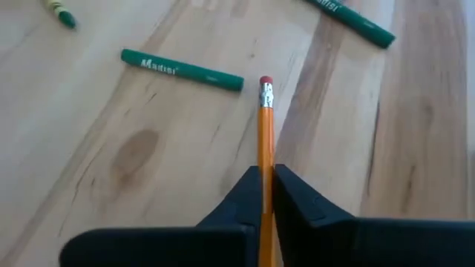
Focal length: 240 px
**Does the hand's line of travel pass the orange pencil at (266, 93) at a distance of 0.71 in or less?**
no

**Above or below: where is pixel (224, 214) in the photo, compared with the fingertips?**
below

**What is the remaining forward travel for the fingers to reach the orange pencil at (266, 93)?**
9 mm

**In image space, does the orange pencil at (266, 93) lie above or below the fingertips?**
above

